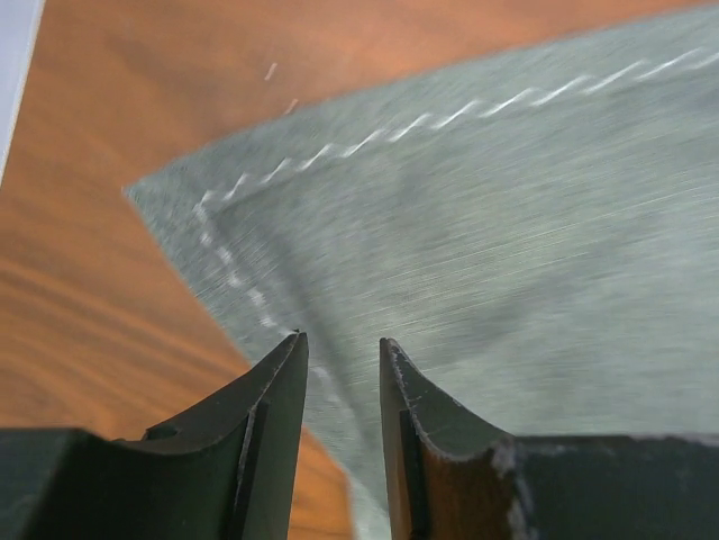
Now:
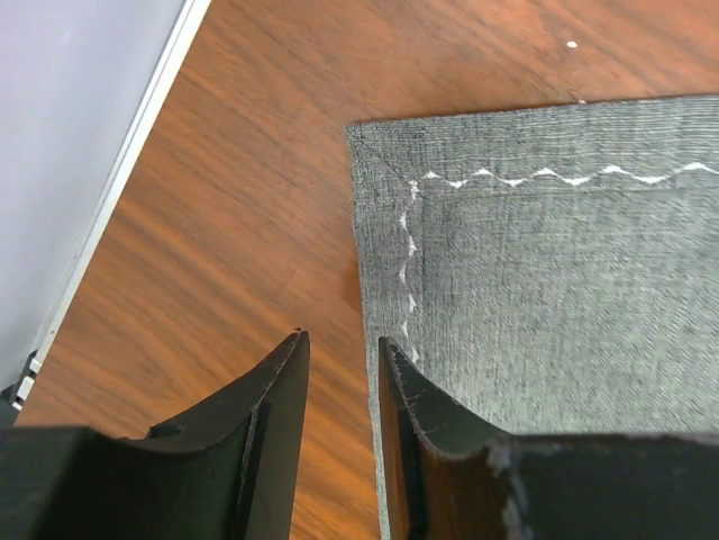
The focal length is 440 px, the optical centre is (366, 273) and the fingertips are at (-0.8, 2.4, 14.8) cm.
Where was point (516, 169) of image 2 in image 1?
[263, 169]
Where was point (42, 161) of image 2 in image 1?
out of view
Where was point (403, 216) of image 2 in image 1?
[205, 234]
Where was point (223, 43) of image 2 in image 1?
[39, 119]
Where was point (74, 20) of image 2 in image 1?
out of view
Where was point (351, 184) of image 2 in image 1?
[149, 230]
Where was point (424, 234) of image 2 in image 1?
[229, 240]
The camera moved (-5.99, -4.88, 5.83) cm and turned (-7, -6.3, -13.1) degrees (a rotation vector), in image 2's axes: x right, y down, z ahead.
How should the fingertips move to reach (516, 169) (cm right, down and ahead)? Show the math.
Match in image 1: (263, 169)
Lens distortion: small
Corrected for the turn = (263, 169) rotated by (7, 6.3, 13.1) degrees = (342, 97)
Disparity in x = 342 - 516 = -174 px
Pixels from centre = 342 - 366 = -24 px
Depth = (focal length * move right - pixels from centre * move ahead) / disparity = (440 * (-5.99) - (-24) * 5.83) / (-174) = (-2635.6 - (-139.92)) / (-174) = -2495.68 / (-174) = 14.3 cm
Right of the camera = (x - centre x) * depth / focal length = (516 - 366) * 14.3 / 440 = 4.9 cm
Down from the camera = (y - centre y) * depth / focal length = (169 - 273) * 14.3 / 440 = -3.4 cm
From the fingertips = (right, down, depth) - fingertips = (4.9, -3.4, 14.3) - (-0.8, 2.4, 14.8) = (5.7, -5.8, -0.5) cm
Would closing now pinch that exact spot? no
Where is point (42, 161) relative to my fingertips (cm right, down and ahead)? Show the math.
Match in image 1: out of view, so can't triangulate
Depth by eye ≈ 17.6 cm
Right of the camera ≈ -13.2 cm
Down from the camera ≈ -4.6 cm
From the fingertips = (right, down, depth) - fingertips = (-13.2, -4.6, 17.6) - (-0.8, 2.4, 14.8) = (-12.4, -7.0, 2.8) cm
Would closing now pinch that exact spot? no
